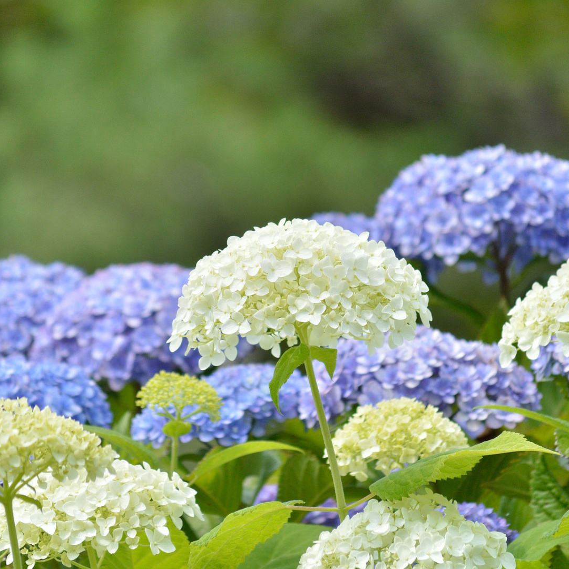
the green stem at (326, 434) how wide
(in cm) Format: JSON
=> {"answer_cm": 0.5}
